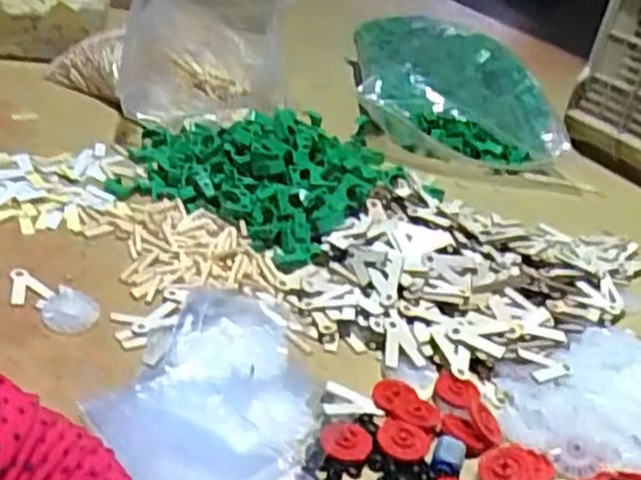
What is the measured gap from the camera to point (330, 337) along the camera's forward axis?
0.593 metres

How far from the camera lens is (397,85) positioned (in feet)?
2.891

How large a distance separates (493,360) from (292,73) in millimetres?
761

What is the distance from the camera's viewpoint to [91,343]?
1.762 feet

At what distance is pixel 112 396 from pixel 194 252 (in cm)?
16.8

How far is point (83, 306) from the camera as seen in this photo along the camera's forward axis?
0.568m

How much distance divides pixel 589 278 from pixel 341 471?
1.061 feet

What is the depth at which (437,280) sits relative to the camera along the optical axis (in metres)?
0.634

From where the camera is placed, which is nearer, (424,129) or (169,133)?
(169,133)

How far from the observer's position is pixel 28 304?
56.3 cm

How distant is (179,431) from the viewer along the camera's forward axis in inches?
18.89

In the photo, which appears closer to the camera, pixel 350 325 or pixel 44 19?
pixel 350 325

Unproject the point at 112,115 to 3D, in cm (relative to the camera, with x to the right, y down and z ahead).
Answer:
(-23.0, -13.8, 86.5)

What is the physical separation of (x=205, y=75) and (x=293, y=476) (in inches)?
23.01

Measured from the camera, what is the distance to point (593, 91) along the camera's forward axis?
97.6 cm

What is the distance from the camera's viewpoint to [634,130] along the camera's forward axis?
0.945 metres

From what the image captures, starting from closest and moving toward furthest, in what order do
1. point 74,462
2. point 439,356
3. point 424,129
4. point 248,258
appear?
point 74,462 < point 439,356 < point 248,258 < point 424,129

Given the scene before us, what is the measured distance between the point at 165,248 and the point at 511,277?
0.287 metres

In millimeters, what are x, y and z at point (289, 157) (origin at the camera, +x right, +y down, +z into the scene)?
(-29, -76, 721)

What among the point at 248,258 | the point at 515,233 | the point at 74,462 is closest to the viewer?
the point at 74,462

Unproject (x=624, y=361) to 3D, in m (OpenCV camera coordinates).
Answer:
(0.232, 0.093, 0.605)

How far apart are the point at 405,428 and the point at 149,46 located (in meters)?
0.535

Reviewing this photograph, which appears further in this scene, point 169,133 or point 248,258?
point 169,133
